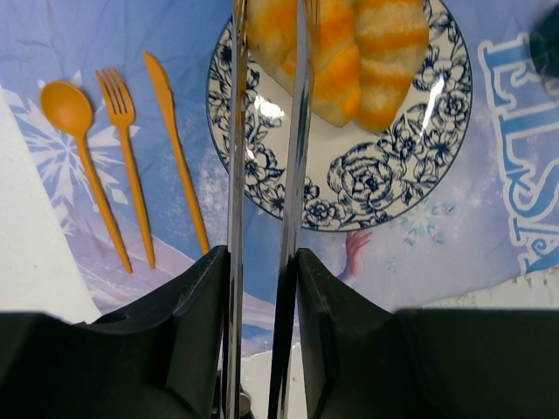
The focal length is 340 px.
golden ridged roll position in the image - 272,35
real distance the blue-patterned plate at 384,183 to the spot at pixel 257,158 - 0.114 meters.
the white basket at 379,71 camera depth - Not found.
